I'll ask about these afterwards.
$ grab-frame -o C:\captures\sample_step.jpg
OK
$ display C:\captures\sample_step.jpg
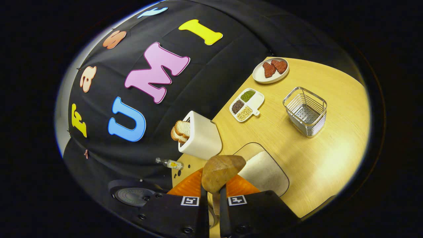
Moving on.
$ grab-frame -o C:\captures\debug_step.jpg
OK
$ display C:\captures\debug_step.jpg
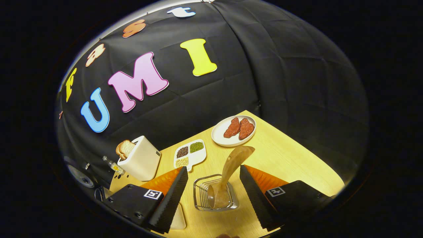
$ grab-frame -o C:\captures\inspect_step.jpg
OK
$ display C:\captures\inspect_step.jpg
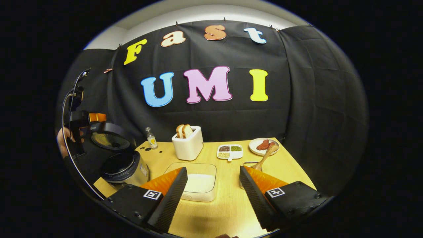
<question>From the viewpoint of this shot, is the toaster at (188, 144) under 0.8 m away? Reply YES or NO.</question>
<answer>YES</answer>
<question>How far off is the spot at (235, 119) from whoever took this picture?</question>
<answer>0.851 m</answer>
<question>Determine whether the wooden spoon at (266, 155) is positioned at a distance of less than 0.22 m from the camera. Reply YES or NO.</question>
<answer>NO</answer>
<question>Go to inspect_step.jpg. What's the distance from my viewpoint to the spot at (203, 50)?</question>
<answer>0.663 m</answer>
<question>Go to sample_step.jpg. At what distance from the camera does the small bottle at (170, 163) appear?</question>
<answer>0.568 m</answer>
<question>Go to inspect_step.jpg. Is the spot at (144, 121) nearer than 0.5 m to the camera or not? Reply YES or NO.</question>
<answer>NO</answer>
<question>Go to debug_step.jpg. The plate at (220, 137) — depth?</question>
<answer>0.464 m</answer>
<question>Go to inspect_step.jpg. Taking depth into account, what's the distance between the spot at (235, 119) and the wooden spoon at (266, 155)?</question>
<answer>0.540 m</answer>
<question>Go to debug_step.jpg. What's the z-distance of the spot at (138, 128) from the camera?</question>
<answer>0.552 m</answer>
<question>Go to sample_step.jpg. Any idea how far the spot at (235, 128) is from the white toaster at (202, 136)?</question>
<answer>0.150 m</answer>
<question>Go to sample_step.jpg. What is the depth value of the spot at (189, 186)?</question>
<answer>0.084 m</answer>
